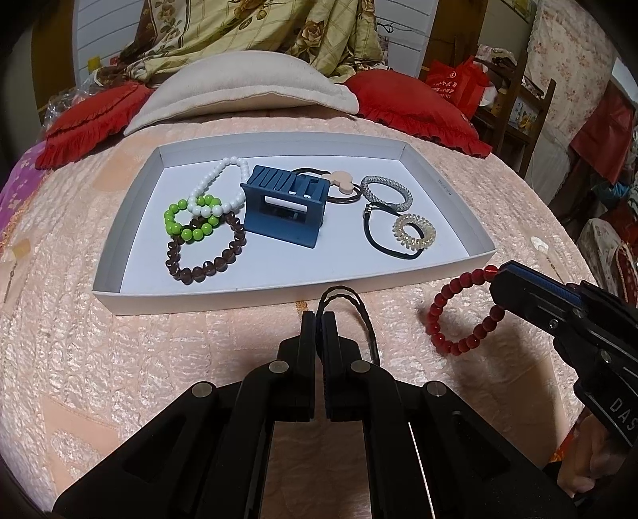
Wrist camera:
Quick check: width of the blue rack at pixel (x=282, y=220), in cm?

roughly 6 cm

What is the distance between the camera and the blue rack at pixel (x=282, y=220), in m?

roughly 0.19 m

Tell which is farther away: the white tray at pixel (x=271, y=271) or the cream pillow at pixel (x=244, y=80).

the cream pillow

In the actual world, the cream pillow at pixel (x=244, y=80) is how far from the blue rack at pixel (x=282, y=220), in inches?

roughly 12 in

